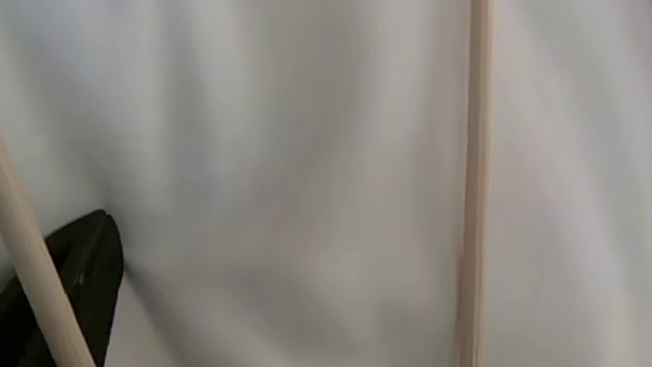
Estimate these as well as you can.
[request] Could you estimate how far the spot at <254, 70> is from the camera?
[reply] 11.3cm
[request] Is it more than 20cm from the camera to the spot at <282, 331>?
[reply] No
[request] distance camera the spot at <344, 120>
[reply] 12.2cm
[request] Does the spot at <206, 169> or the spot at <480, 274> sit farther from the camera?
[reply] The spot at <480, 274>
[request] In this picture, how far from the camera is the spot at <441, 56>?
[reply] 14.0cm
